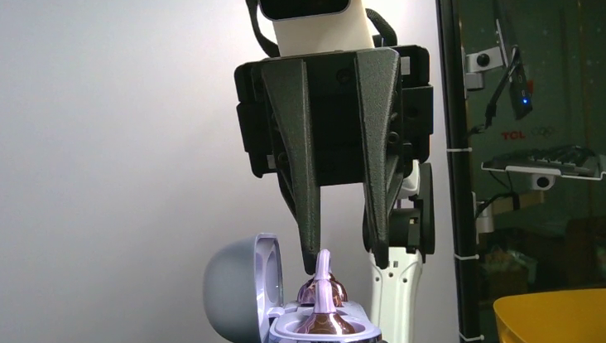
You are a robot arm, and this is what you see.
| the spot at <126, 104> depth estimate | 64.5 cm |
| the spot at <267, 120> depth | 18.7 cm |
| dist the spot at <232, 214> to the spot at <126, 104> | 26.7 cm |
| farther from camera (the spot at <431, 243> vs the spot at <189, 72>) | the spot at <189, 72> |
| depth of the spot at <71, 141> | 64.1 cm |
